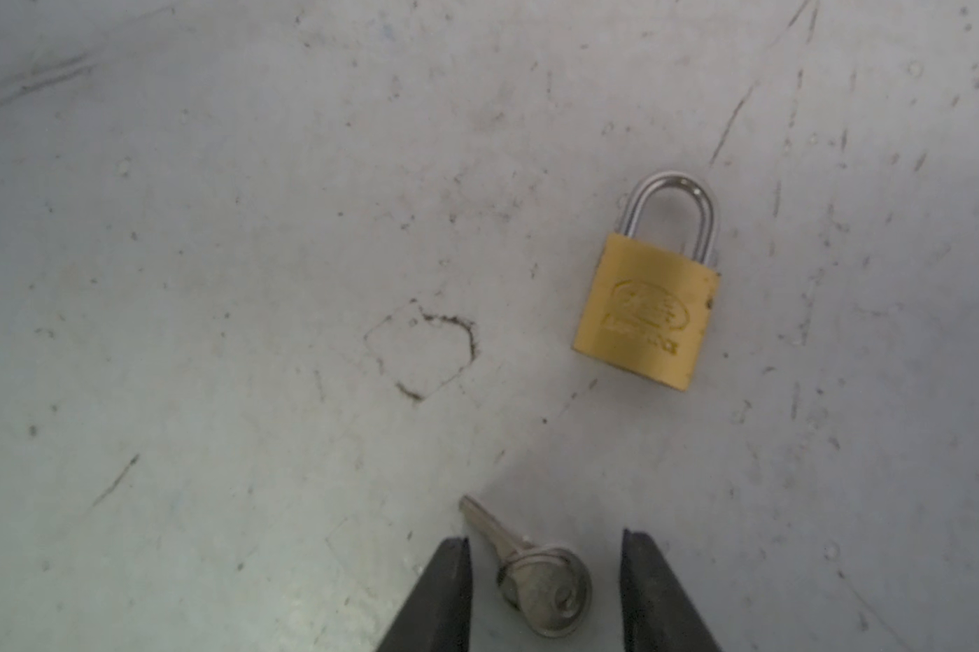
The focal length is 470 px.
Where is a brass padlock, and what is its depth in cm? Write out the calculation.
Location: (649, 302)
Edges: (601, 257), (715, 292)
Size in the image = √((715 − 601)² + (292 − 257)²) = 119 px
True size ≈ 2.4 cm
Depth = focal length × true size ÷ size in the image = 470 × 2.4 ÷ 119 = 9.5 cm
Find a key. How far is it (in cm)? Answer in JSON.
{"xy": [541, 573], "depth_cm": 9.8}
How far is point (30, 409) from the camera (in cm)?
10.6
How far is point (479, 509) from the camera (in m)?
0.10
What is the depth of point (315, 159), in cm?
11.1
